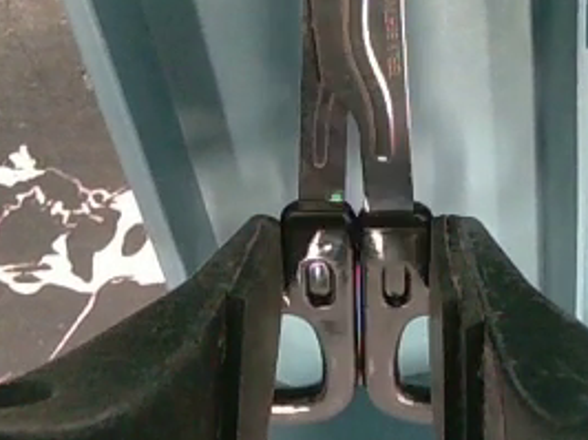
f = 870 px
What depth does the camera see point (540, 9) at? Measure in inches. Format: JSON

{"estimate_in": 6.2}

Checking: how far is point (343, 332) from my camera right now? Measure in inches. Format: JSON

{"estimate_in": 5.6}

If I'm looking through this camera, how far away is point (483, 105)? Measure in inches. Format: JSON

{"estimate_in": 6.8}

Please determine how far apart point (516, 155) and point (224, 7) are. Measure in inches. Format: JSON

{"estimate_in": 2.7}

